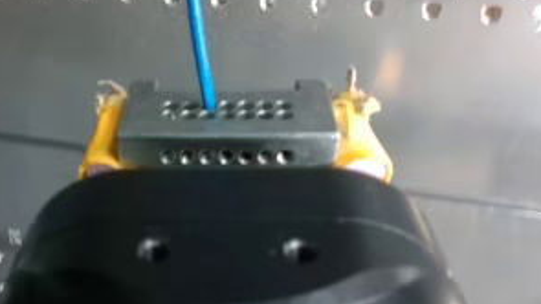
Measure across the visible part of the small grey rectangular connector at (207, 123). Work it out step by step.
Physical size ≈ 5.6 cm
Edges: (121, 123), (336, 123)
Size in the image = 336 - 121 = 215 px
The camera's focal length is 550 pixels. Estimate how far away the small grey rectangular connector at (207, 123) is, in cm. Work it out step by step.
Depth = focal length * physical size / size in the image = 550 * 5.6 / 215 = 14.3 cm
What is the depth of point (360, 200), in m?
0.100
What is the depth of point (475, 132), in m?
0.211
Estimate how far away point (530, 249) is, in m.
0.220
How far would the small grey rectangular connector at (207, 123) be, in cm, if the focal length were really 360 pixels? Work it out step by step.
Depth = focal length * physical size / size in the image = 360 * 5.6 / 215 = 9.4 cm
